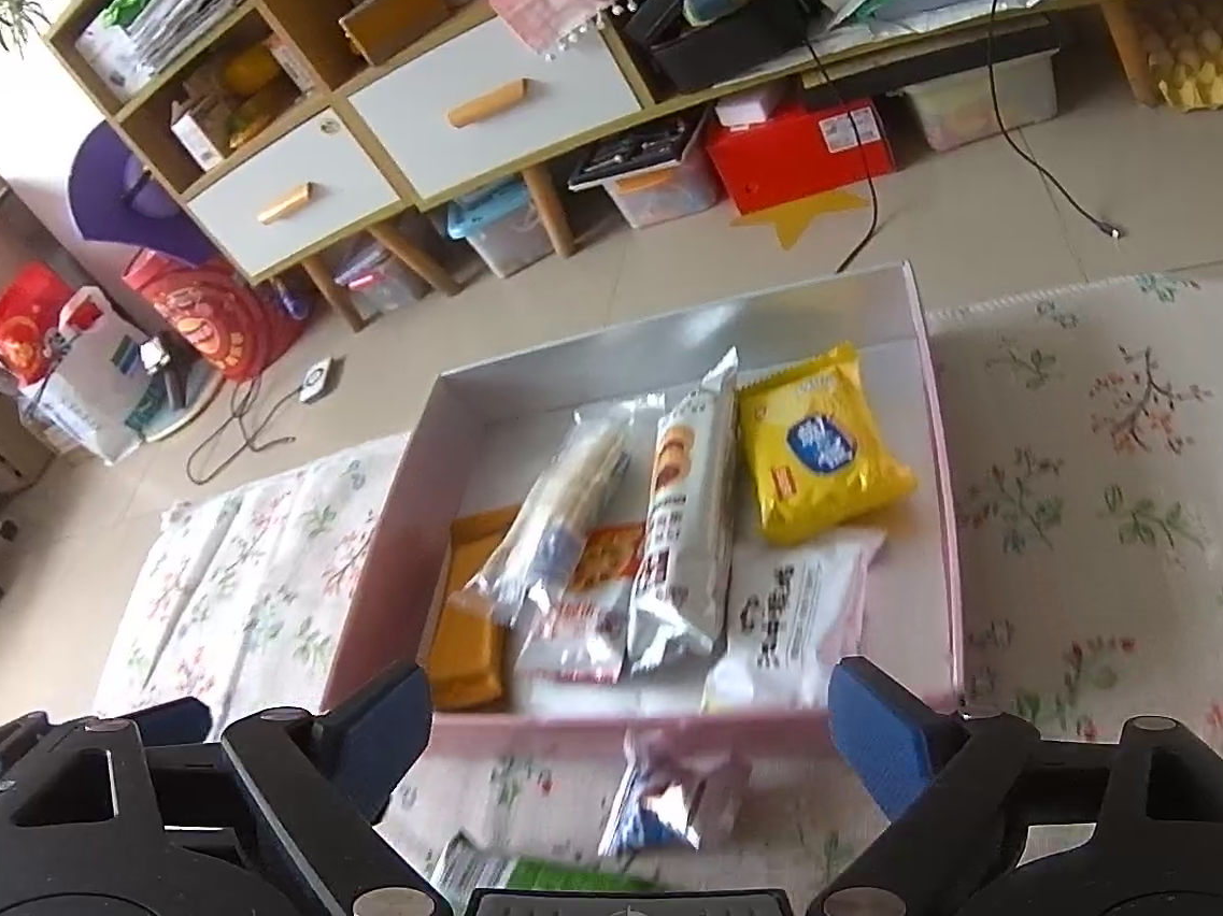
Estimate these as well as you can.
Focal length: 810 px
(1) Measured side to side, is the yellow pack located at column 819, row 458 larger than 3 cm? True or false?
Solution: true
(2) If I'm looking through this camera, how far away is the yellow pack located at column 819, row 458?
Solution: 30.5 cm
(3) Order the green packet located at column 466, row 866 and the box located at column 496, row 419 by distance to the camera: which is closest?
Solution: the green packet
